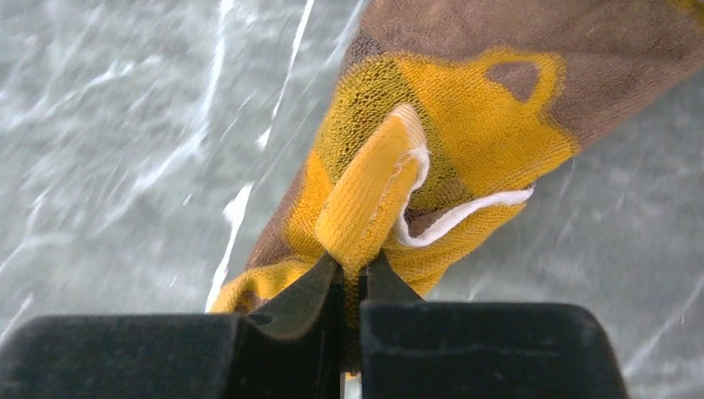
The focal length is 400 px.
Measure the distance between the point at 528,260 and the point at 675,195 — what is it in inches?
2.73

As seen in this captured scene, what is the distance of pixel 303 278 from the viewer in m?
0.101

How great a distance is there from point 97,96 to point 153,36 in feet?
0.142

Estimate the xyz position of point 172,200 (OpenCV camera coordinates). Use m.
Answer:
(-0.091, 0.001, 0.207)

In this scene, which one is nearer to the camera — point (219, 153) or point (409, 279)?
point (409, 279)

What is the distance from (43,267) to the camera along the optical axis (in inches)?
8.81

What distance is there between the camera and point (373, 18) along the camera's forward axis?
0.172 m

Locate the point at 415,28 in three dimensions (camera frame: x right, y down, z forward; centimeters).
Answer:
(2.8, -7.3, 16.9)

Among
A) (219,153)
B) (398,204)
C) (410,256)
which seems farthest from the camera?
(219,153)

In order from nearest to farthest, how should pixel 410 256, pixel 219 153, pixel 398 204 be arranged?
pixel 398 204 → pixel 410 256 → pixel 219 153

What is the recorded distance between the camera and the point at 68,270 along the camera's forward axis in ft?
0.726

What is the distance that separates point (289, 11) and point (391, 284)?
0.147m

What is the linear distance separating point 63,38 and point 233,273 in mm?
147

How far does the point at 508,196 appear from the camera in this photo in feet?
0.531

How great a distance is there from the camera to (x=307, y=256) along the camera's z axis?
0.535ft

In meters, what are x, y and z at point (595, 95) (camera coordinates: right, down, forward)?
(0.100, -0.043, 0.157)

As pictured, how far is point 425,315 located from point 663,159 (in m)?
0.187

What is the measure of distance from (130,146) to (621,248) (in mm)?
242

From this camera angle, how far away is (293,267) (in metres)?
0.156

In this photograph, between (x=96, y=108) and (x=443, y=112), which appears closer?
(x=443, y=112)

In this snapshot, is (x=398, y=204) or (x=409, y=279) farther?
(x=409, y=279)

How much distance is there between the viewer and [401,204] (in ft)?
0.409

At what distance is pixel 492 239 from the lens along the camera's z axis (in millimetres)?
182
